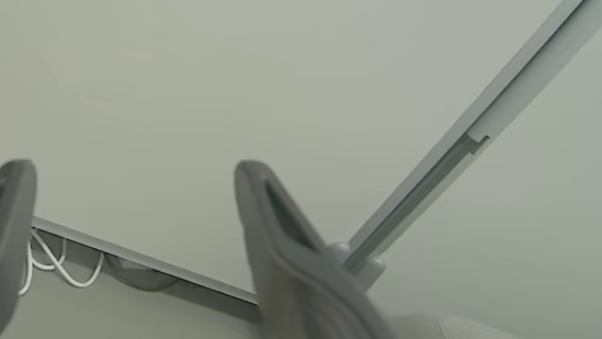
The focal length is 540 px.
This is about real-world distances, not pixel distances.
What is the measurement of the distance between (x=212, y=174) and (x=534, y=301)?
0.703m

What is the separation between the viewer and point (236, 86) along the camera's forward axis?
0.731 metres

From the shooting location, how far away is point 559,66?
2.838ft

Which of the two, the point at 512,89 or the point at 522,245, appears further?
the point at 522,245

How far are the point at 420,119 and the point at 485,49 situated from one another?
12.5cm

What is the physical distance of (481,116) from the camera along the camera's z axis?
0.892 meters

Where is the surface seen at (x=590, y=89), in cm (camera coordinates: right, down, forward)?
(41.2, -12.0, 90.2)

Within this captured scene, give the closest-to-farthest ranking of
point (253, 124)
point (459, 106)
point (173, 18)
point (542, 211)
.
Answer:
point (173, 18), point (253, 124), point (459, 106), point (542, 211)

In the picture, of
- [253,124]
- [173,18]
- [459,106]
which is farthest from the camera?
[459,106]

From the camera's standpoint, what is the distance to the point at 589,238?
3.585ft

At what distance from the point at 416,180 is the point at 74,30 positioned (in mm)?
575

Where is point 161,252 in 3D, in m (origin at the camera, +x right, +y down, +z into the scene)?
(-0.222, 0.137, 0.859)

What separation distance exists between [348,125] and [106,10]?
38.3cm

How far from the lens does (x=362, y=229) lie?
37.29 inches

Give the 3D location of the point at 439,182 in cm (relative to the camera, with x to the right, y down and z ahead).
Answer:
(21.0, 1.9, 93.2)

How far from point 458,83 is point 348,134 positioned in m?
0.167

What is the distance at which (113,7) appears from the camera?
620mm

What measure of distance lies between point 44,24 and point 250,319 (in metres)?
0.666

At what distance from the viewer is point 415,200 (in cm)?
94.7

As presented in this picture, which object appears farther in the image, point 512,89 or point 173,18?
point 512,89

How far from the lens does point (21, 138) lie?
67.6 centimetres

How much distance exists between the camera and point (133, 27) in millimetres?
642

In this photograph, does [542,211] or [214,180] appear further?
[542,211]
